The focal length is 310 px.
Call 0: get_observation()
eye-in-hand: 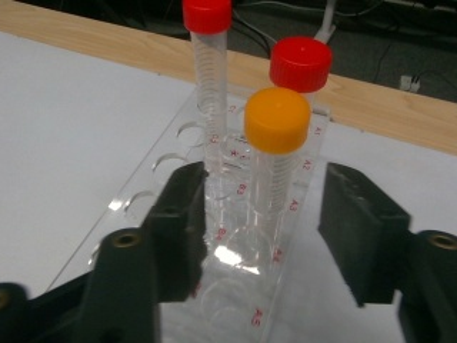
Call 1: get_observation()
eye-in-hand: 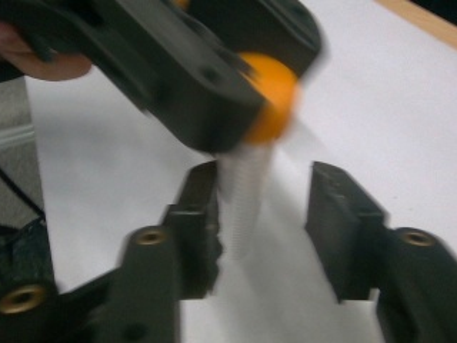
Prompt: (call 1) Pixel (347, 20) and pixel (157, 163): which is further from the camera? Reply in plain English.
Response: I think pixel (347, 20).

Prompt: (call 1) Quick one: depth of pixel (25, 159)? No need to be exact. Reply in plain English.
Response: It's roughly 113 cm from the lens.

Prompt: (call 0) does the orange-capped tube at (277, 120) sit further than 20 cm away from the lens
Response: no

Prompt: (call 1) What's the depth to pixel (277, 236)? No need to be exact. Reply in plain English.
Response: It's 23 cm away.

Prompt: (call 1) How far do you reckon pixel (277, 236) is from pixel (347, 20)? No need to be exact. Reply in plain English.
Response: Roughly 37 cm in a straight line.

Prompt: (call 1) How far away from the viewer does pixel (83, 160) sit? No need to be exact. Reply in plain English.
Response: 27 cm.

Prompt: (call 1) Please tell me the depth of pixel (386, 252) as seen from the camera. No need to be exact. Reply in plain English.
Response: The depth is 7 cm.

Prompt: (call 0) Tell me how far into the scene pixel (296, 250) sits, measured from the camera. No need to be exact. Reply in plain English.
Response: The camera is 20 cm from pixel (296, 250).

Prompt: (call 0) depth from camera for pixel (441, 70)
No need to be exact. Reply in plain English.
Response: That's 133 cm.

